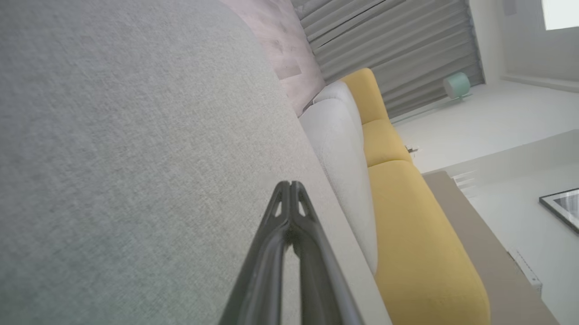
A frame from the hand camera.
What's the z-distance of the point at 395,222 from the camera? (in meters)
1.07 meters
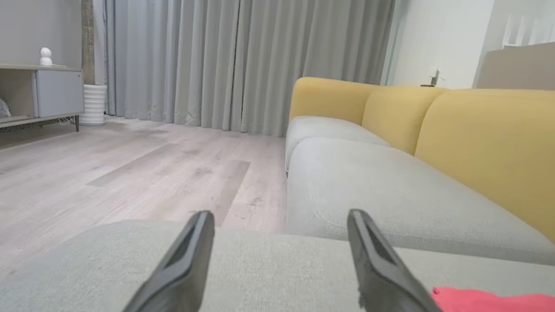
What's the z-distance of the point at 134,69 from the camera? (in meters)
3.78 meters
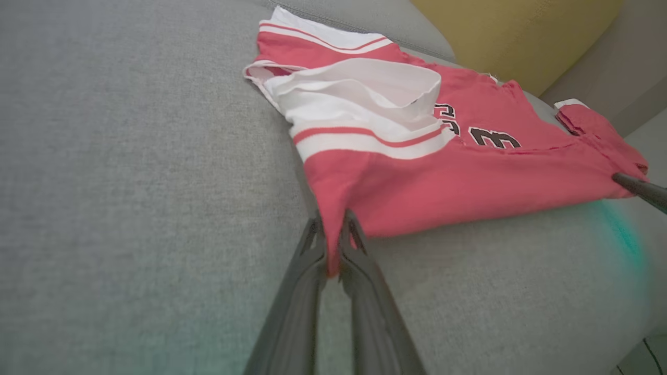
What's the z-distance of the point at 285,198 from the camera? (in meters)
0.14 meters
